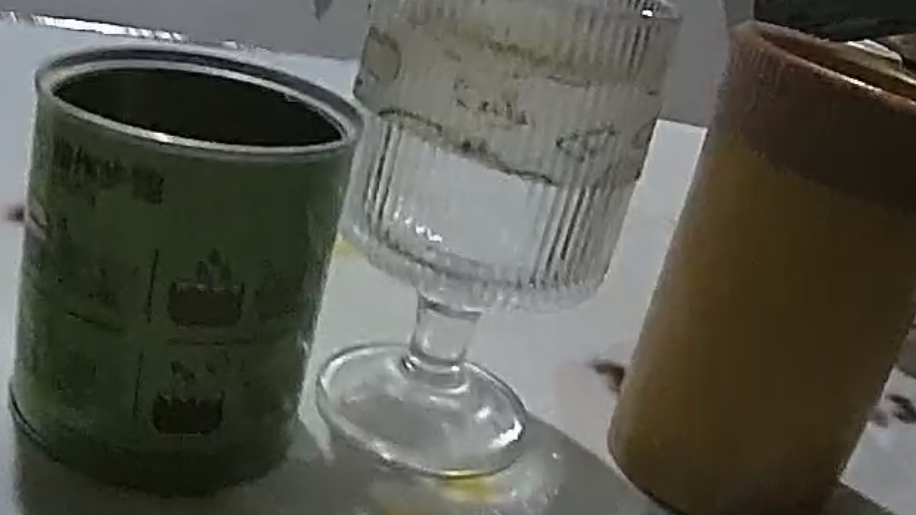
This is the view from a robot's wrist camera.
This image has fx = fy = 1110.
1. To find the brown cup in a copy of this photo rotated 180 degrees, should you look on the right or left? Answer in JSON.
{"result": "left"}
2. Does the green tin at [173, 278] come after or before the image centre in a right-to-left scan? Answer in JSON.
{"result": "after"}
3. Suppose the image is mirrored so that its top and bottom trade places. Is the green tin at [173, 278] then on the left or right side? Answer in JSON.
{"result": "left"}
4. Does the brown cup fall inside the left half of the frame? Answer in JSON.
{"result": "no"}
